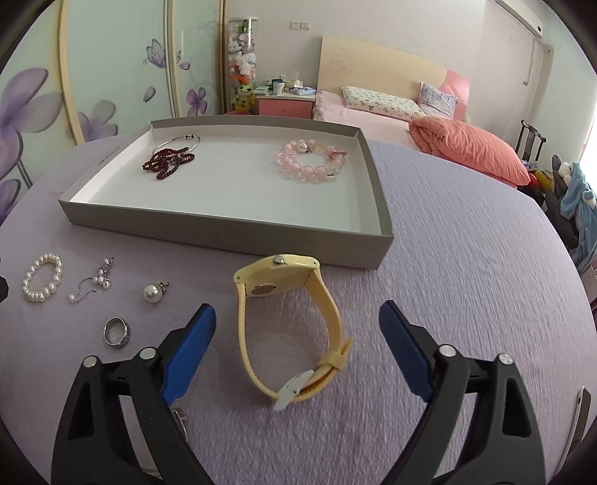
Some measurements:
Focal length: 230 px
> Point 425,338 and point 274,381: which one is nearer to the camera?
point 425,338
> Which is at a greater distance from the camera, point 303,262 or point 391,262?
point 391,262
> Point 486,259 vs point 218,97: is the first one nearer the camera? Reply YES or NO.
YES
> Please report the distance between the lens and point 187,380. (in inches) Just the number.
2.8
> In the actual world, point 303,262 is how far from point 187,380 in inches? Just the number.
3.2
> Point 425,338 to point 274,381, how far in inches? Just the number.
3.2
